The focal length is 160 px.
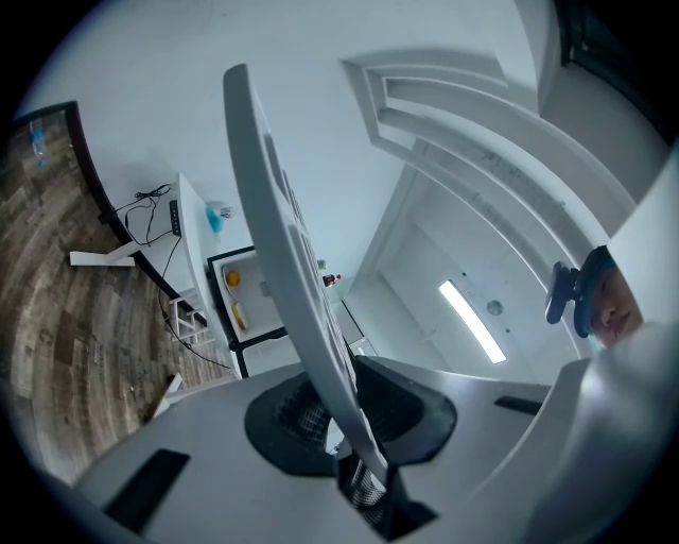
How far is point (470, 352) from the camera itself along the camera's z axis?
2.032 meters

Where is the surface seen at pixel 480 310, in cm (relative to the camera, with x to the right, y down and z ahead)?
(207.5, 55.8, 190.3)

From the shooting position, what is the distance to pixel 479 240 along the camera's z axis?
174.0 cm

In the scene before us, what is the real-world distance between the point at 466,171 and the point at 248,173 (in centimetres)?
223.8

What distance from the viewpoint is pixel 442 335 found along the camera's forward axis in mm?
2320

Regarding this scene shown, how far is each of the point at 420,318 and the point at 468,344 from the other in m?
0.940

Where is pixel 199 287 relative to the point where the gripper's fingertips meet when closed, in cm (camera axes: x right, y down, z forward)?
(-44.8, -0.9, 29.8)

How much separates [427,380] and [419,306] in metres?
3.048

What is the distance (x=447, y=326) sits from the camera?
7.768ft

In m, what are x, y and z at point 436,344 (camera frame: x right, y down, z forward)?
(1.578, 1.173, 2.269)

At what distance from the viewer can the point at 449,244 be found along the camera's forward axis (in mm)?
2247

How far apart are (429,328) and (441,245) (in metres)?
1.402

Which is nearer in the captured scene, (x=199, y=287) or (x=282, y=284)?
(x=282, y=284)

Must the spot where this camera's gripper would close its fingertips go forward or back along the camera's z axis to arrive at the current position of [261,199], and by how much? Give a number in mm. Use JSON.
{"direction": "back", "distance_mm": 63}

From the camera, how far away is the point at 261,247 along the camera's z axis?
0.159 feet

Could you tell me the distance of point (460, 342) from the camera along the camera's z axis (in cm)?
216.3

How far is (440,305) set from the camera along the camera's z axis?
2.566 m

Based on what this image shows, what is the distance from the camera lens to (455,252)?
216.7cm

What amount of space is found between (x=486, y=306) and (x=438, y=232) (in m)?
1.340

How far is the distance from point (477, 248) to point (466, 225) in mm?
353

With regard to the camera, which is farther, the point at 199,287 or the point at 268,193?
the point at 199,287

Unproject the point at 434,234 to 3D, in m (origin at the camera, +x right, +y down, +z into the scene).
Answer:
(1.528, -0.633, 2.344)

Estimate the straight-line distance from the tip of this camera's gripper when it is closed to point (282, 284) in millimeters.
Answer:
82
